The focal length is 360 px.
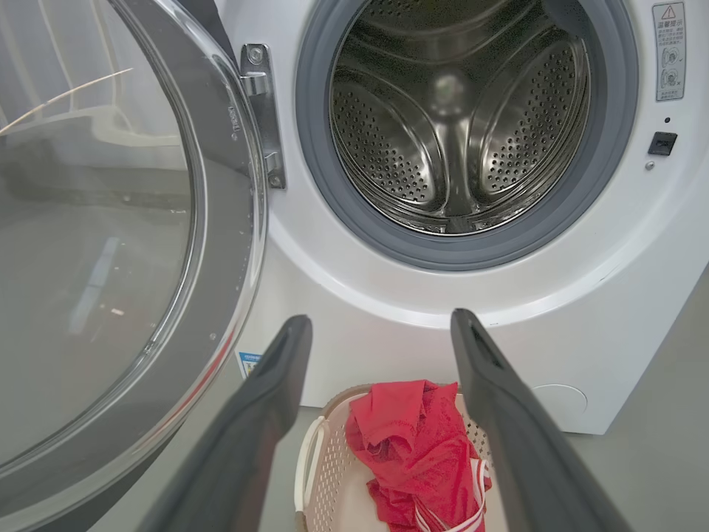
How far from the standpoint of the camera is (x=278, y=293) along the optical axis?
0.451m

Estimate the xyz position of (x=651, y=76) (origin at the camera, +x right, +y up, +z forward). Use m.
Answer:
(0.256, 0.165, 0.275)

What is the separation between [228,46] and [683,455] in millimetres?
769

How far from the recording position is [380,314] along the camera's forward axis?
1.469ft

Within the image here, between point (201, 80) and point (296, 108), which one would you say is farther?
point (296, 108)

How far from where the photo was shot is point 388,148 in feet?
2.105

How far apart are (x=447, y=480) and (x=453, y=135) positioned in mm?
518

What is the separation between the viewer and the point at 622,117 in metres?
0.294

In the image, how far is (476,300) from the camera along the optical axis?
1.417 ft

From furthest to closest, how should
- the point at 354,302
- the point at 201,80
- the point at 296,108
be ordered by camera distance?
the point at 354,302 → the point at 296,108 → the point at 201,80

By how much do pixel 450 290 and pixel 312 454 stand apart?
0.246 meters

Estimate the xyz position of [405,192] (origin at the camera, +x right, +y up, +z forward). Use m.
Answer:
(0.098, 0.140, 0.677)

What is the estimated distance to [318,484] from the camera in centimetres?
40.7

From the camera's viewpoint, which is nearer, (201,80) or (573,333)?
(201,80)

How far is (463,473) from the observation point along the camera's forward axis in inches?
14.24

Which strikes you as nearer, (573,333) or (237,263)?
(237,263)

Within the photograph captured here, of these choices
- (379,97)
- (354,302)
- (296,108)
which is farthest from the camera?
(379,97)

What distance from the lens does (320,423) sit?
16.81 inches

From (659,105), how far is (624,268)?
16.5cm

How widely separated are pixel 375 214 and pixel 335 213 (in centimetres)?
4.4

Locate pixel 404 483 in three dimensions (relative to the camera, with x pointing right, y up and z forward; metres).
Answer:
(0.053, -0.229, 0.377)

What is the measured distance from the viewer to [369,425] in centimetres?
39.3

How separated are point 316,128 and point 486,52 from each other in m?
0.347
